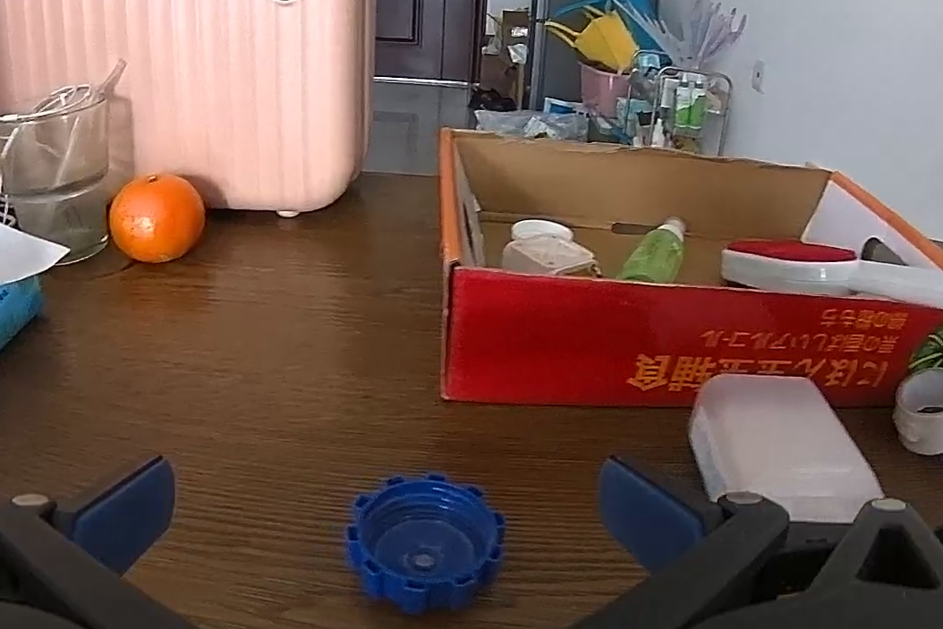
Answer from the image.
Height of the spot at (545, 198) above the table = 2 centimetres
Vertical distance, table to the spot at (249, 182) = 3 centimetres
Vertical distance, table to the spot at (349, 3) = 16 centimetres
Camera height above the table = 20 centimetres
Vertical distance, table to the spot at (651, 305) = 6 centimetres
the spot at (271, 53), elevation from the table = 13 centimetres
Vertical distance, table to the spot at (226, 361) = 0 centimetres
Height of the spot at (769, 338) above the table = 5 centimetres
